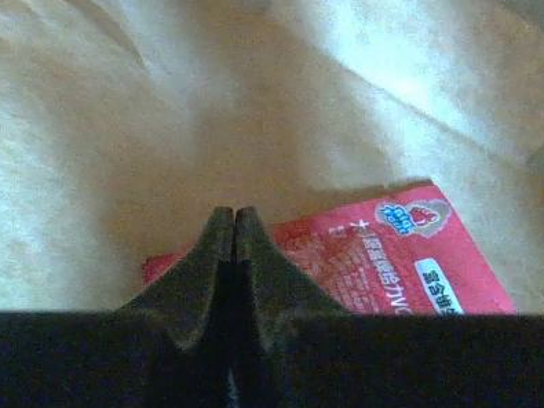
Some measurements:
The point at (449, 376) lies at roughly 0.034 meters from the camera.
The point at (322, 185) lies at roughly 0.202 meters from the camera.
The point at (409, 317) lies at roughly 0.036 meters from the camera.
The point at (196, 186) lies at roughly 0.189 meters from the camera.
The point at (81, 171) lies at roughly 0.179 meters from the camera.
